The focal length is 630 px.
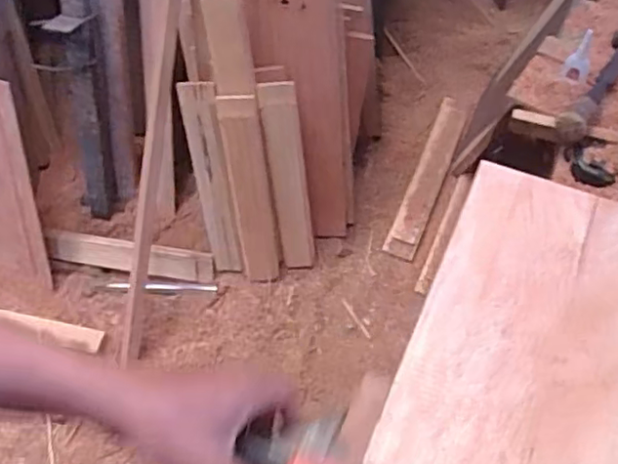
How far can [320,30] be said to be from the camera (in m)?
1.309

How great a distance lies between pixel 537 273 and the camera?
1.729ft

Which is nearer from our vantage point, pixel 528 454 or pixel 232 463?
pixel 232 463

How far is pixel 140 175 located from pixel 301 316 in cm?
60.8

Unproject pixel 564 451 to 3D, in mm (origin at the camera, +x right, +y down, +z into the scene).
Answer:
(185, 157, 450)

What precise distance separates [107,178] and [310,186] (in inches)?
23.47

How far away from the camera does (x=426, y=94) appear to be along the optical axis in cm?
187.6

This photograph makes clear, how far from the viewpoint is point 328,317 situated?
5.099 feet

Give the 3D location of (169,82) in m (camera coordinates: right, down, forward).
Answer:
(-0.360, -0.394, 1.654)

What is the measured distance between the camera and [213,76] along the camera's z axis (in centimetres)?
141.2

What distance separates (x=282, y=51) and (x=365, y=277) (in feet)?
1.938

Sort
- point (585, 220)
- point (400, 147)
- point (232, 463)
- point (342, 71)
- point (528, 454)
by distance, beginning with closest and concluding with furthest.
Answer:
point (232, 463) < point (528, 454) < point (585, 220) < point (342, 71) < point (400, 147)

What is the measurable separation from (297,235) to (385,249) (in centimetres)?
24.1

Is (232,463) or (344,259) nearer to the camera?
(232,463)

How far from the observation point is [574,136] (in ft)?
2.783

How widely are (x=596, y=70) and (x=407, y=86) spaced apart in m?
0.953

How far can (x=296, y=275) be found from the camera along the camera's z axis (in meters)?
1.582

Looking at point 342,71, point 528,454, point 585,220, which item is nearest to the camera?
point 528,454

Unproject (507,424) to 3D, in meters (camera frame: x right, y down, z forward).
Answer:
(0.148, 0.142, 0.465)

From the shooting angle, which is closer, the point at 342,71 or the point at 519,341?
the point at 519,341

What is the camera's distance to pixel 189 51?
150.4 cm

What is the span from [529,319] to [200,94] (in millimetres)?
998

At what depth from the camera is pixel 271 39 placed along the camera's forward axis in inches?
53.31
